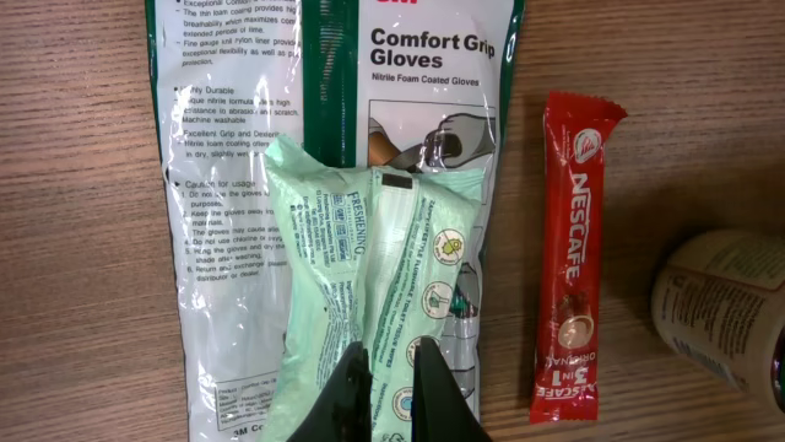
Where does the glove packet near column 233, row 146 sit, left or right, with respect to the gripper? It's left for the glove packet near column 233, row 146.
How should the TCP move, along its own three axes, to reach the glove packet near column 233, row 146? The gripper should go 59 millimetres left, 32 millimetres up and 76 millimetres forward.
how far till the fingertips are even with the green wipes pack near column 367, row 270 Estimated 40 millimetres.
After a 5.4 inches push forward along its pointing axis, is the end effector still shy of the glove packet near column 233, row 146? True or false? False
